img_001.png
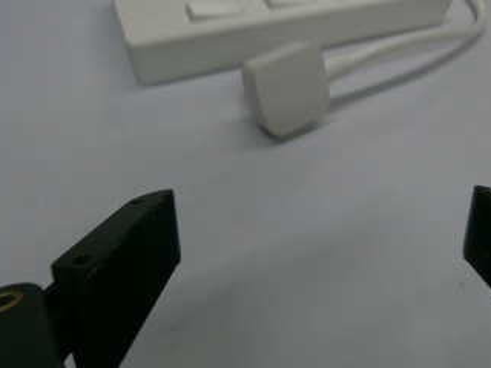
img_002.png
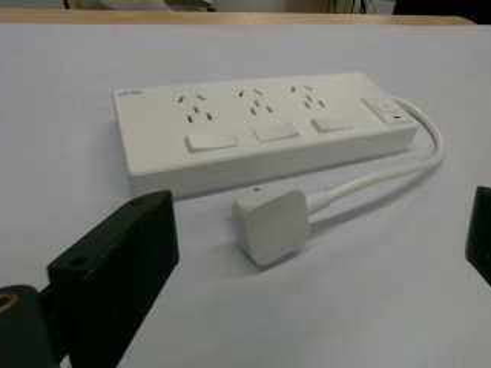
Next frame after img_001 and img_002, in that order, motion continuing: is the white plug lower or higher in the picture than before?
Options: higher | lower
lower
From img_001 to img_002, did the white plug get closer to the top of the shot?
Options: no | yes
no
